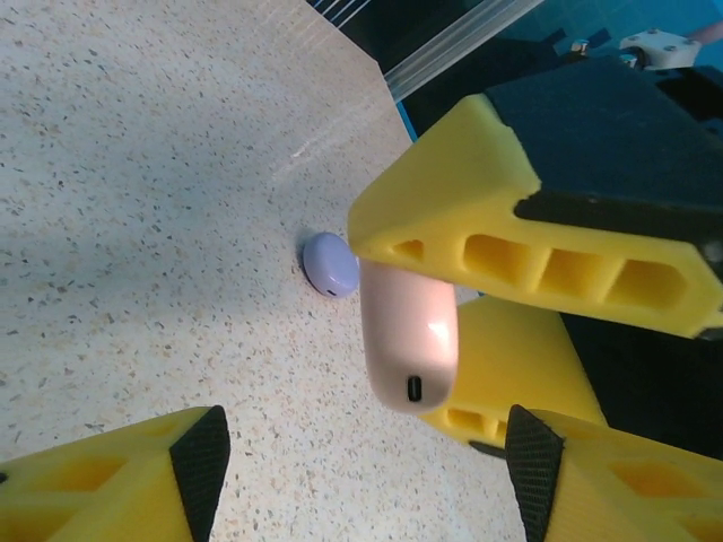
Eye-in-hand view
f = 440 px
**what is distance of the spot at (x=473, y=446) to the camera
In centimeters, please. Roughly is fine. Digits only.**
13

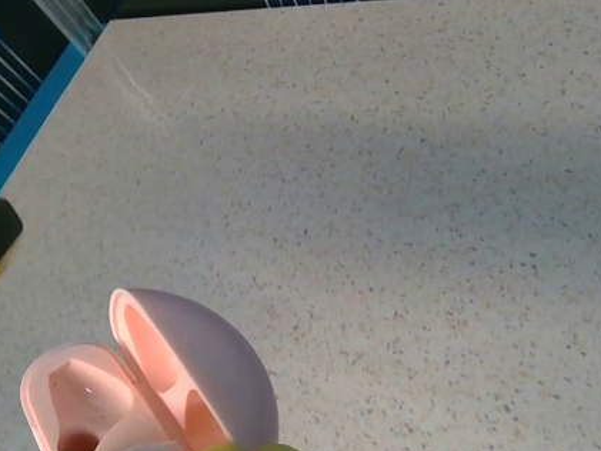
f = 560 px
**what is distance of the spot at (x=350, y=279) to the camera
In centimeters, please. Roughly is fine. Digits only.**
43

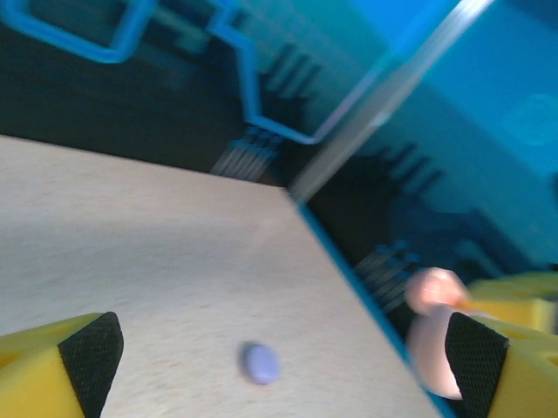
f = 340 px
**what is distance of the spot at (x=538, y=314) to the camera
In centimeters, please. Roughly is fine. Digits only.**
15

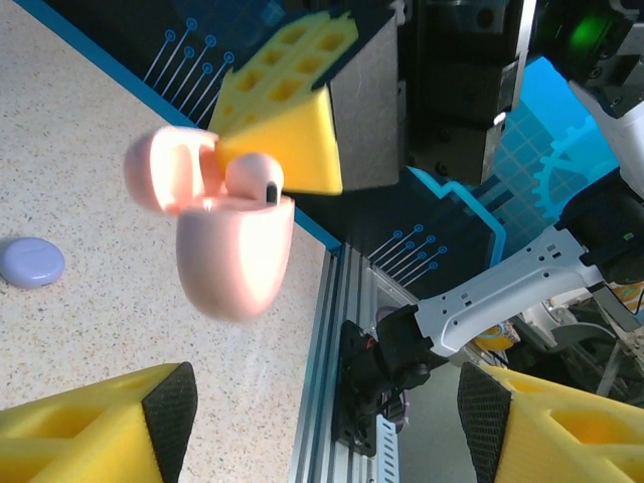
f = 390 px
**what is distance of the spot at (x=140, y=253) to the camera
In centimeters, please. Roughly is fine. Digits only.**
45

